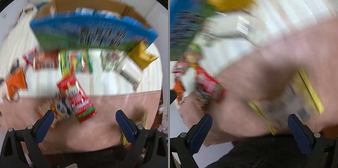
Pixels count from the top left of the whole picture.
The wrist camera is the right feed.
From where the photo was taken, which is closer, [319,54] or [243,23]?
[319,54]

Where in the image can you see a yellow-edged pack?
(290,100)

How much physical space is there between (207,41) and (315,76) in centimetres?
28.1

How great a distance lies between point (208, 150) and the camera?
82.2 cm

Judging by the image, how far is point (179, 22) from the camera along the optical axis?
0.132 m

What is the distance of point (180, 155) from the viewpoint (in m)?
0.034

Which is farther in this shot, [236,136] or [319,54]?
[236,136]

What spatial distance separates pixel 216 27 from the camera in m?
0.207

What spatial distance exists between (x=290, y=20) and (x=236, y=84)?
18.1 centimetres

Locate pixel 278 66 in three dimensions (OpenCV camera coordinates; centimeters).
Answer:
(4.6, -3.3, 17.6)

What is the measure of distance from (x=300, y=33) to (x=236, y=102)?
0.701 feet

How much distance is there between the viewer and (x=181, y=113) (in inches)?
13.73

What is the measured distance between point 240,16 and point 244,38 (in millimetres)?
59

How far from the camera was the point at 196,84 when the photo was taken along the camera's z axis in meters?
0.300

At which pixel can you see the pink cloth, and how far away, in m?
[296, 51], 0.157 m

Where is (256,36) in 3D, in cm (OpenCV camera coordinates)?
(0.6, -9.3, 17.2)

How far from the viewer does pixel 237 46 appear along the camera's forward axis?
0.647 feet

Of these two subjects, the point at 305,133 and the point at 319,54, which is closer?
the point at 305,133

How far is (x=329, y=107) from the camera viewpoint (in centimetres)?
15.1
